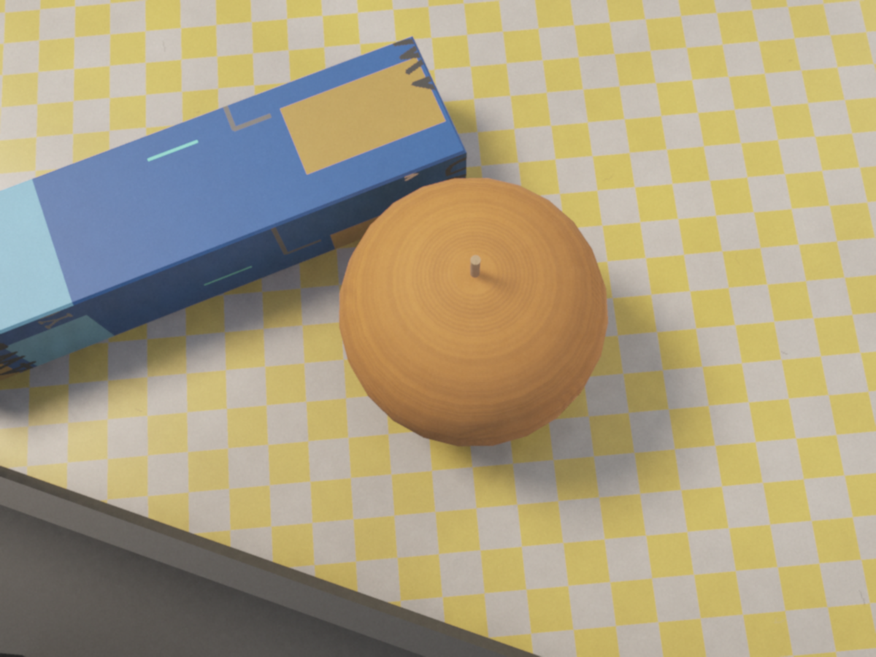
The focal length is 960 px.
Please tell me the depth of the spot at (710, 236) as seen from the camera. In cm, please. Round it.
32 centimeters
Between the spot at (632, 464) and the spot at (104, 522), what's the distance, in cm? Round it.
16 centimeters
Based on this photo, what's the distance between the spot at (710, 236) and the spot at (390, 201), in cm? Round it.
11 centimeters
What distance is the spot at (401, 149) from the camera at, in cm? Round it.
29 centimeters
